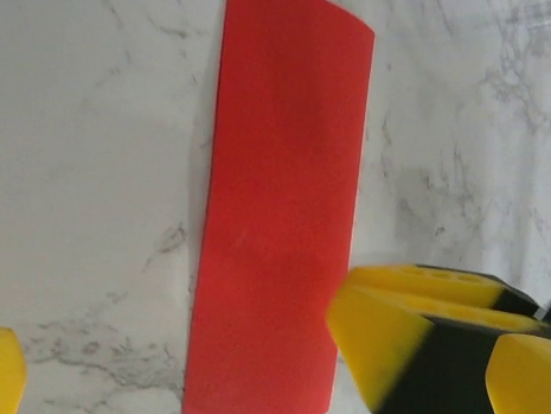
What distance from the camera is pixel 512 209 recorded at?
0.451 meters

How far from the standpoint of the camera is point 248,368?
0.197m

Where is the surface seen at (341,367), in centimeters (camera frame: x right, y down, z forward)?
(3.6, 8.7, 25.2)

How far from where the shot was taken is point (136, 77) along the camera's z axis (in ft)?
0.481

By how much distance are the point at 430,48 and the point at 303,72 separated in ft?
0.427

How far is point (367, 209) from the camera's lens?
257 mm

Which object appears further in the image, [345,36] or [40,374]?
[345,36]

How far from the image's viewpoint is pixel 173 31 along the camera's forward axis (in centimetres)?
15.6

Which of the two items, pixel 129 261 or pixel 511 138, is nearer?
pixel 129 261

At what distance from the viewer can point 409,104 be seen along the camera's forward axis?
0.282m

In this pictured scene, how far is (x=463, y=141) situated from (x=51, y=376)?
0.314 m

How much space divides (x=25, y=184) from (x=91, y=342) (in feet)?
0.174

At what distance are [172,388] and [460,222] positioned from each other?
0.873ft

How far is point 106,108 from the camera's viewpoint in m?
0.140

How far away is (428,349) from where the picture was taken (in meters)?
0.138

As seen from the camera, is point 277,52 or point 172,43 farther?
point 277,52

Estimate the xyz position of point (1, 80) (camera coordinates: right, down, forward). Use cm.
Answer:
(-7.2, -3.3, 11.8)
